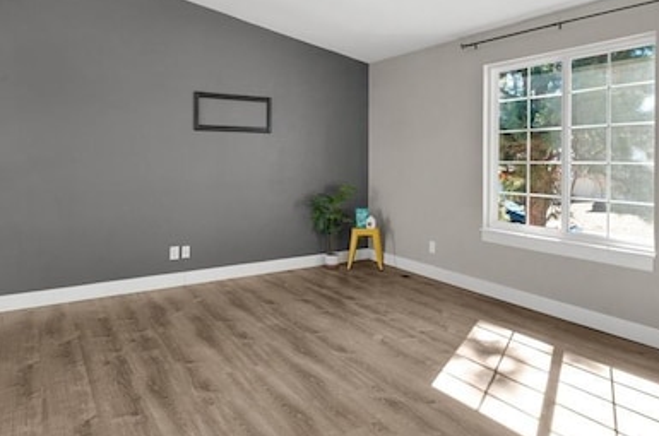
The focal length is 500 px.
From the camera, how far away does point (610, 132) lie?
11.6 feet

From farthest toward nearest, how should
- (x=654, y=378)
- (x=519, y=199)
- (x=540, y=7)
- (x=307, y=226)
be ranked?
(x=307, y=226) → (x=519, y=199) → (x=540, y=7) → (x=654, y=378)

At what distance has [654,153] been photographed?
10.6ft

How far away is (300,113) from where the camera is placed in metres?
5.78

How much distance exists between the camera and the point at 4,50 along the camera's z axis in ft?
14.4

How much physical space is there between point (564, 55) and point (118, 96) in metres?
4.06

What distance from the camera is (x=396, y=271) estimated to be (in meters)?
5.74

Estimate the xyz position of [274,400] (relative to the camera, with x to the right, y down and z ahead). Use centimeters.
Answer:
(-28, 97, 280)

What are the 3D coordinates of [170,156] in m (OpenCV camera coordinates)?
(-1.59, -0.64, 5.12)

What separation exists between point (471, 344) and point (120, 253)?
3387mm

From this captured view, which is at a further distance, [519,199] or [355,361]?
[519,199]

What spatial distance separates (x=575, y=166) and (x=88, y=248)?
173 inches

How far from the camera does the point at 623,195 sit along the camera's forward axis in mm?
3518

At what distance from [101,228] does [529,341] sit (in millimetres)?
3886

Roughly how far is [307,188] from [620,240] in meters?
3.41

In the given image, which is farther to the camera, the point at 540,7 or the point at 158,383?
the point at 540,7

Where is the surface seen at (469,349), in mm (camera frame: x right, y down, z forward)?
(964, 884, 3397)

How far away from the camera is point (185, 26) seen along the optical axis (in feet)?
16.6

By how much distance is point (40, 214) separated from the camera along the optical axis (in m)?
4.64

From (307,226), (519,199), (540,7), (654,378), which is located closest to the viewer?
(654,378)

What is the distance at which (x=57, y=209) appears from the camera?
4699 mm

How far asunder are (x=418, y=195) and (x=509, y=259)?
1405 millimetres

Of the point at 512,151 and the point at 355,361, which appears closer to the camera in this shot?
the point at 355,361
